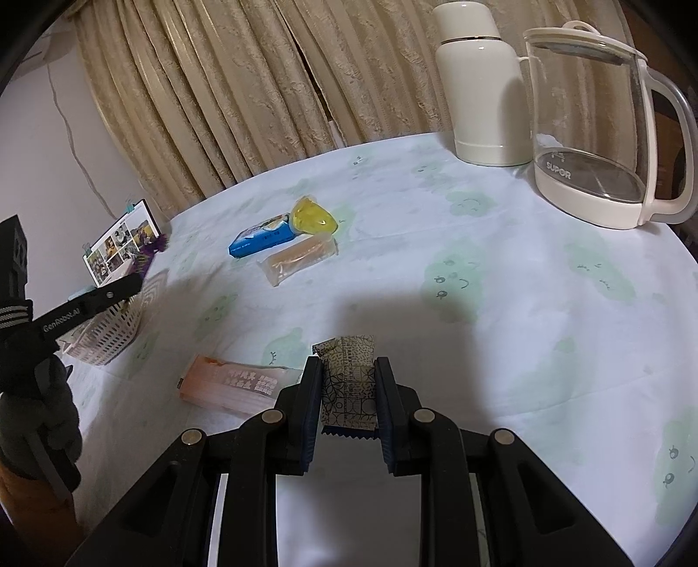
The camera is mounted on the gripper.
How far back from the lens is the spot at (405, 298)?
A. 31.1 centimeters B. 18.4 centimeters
B. 18.4 centimeters
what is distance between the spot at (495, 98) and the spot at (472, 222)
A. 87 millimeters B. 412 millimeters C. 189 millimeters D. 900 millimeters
C. 189 millimeters
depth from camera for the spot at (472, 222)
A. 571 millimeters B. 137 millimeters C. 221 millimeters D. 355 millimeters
C. 221 millimeters
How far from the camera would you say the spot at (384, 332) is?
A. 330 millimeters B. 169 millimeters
B. 169 millimeters
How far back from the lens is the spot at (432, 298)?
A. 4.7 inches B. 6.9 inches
B. 6.9 inches
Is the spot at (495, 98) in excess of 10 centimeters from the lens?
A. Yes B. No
A. Yes
